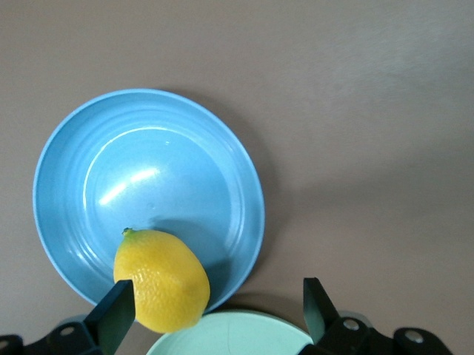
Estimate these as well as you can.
Left or right of the claw is the blue plate seen at <141, 159>? Answer: left
how far till the fingertips are even with the blue plate seen at <141, 159>
I need it in cm. Answer: 9.1
How far is the fingertip position from the lemon seen at <172, 288>? I need it in cm. Answer: 5.7
As the gripper's camera sees it, which way, up or down, to aim at the blue plate seen at <141, 159>? Answer: up
